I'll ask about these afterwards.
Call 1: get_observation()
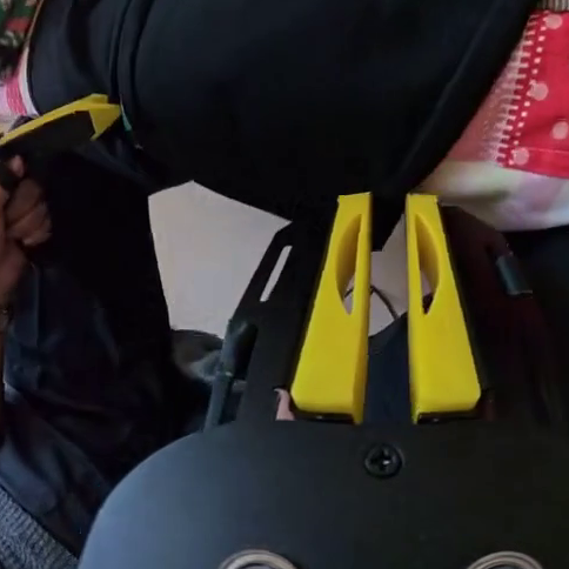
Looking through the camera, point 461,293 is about 74 mm away.
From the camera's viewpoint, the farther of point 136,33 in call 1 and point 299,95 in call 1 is point 136,33 in call 1.
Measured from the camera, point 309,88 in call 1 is 127 mm away.
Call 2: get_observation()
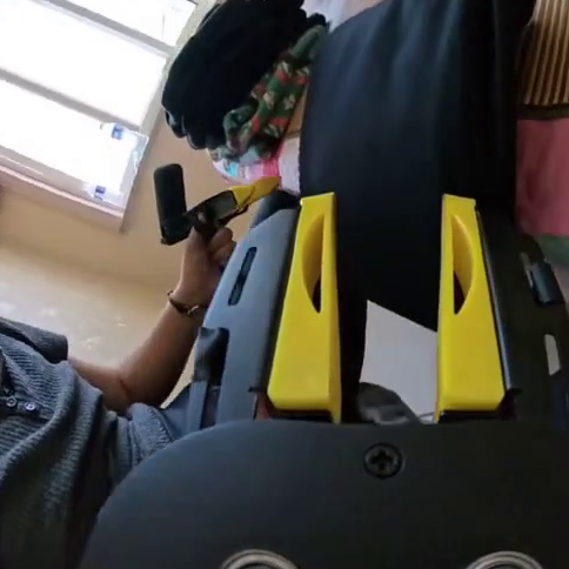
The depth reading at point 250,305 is 86 mm.
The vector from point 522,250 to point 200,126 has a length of 600 mm.
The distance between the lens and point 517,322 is 64 mm.
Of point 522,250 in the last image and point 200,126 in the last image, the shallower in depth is point 522,250 in the last image.
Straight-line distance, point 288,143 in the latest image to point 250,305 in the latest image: 491 mm.
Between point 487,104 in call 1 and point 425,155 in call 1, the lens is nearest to point 487,104 in call 1.
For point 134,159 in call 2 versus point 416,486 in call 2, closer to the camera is point 416,486 in call 2.
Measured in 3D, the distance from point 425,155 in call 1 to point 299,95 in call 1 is 63 mm.
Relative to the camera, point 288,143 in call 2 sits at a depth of 516 mm.
